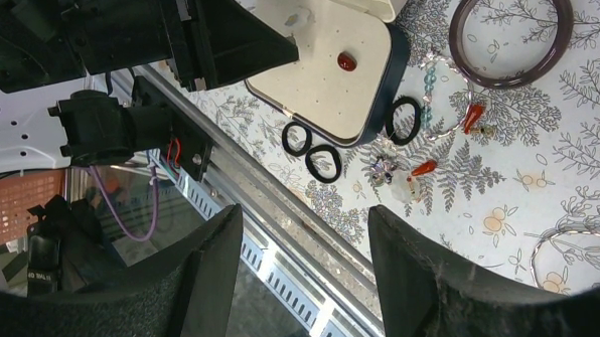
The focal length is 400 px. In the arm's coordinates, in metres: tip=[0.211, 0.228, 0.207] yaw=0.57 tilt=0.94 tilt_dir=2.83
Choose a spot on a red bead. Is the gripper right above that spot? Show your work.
Red bead: at (347, 63)
Spot straight below the gripper: (482, 145)
Offset right in the image ≈ -0.095 m
Offset up in the image ≈ 0.062 m
Image right, in the arm's axes = (cos(yaw), sin(yaw)) = (cos(0.57), sin(0.57)) = (0.842, 0.540)
Image up, in the arm's axes = (-sin(yaw), cos(yaw)) = (-0.540, 0.842)
Move = offset right × image right + offset up × image up = -0.095 × (0.842, 0.540) + 0.062 × (-0.540, 0.842) = (-0.113, 0.001) m
Target = tip + move = (0.211, 0.228) + (-0.113, 0.001) = (0.098, 0.229) m
Length of the move = √((-0.113)² + 0.001²) = 0.113 m
Lined up (within 0.02 m)? 0.113 ≥ 0.02, so no
